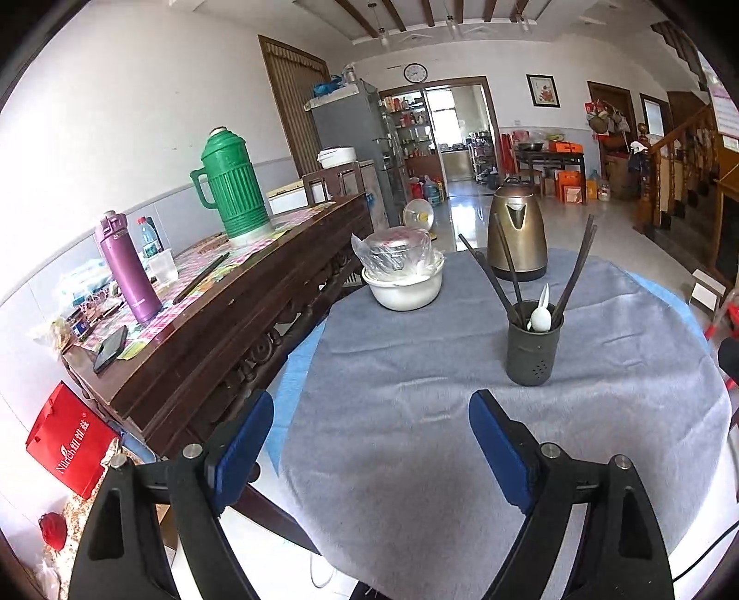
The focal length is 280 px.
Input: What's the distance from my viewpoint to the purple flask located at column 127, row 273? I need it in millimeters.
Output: 364 millimeters
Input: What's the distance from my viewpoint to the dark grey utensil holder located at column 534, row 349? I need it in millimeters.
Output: 320 millimeters
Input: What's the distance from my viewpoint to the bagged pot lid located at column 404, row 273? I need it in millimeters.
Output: 548 millimeters
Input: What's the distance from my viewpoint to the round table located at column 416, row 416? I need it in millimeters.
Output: 376 millimeters
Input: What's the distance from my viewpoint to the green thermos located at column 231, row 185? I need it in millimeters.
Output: 595 millimeters
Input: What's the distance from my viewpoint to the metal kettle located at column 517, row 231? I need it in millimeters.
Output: 540 millimeters
